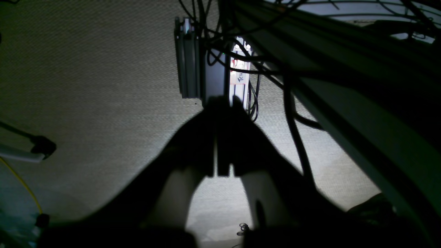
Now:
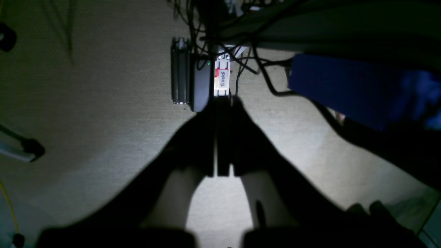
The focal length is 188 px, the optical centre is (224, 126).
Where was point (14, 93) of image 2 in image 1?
[7, 92]
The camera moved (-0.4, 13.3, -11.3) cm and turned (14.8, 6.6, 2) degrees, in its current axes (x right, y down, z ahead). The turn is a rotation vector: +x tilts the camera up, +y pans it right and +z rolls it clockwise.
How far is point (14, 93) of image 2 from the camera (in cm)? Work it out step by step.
Same point in image 1: (7, 92)
Lens distortion: too large to triangulate
Depth by eye ≈ 49.8 cm
